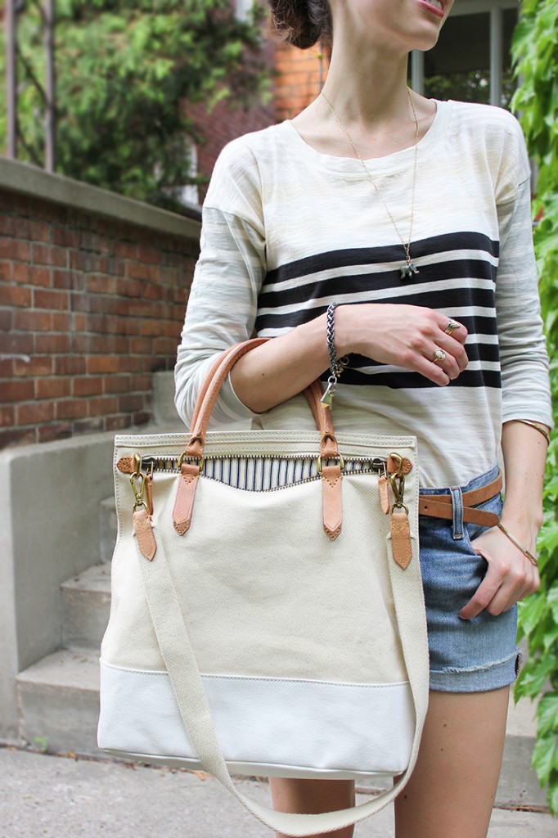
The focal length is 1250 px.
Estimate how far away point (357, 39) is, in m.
1.497
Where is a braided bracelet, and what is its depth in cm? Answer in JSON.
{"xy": [333, 357], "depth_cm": 139.2}
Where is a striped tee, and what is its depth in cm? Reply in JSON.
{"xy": [359, 255], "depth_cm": 143.7}
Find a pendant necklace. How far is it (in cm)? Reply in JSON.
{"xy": [407, 246], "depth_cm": 143.5}
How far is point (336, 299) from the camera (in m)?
1.447
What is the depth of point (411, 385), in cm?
144.2
